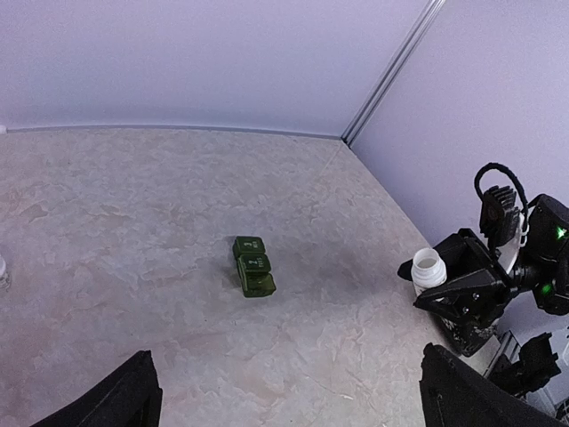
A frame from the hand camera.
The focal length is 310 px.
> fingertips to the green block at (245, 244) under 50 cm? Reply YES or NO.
YES
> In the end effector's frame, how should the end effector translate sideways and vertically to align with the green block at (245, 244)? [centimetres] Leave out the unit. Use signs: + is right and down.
-5.4, +14.0
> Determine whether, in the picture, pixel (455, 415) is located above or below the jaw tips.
below
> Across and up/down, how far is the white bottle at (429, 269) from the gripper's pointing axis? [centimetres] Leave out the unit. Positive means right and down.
+12.6, +6.7
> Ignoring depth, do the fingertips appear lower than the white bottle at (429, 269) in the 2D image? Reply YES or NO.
YES
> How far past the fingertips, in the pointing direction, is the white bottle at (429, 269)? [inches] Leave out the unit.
5.6
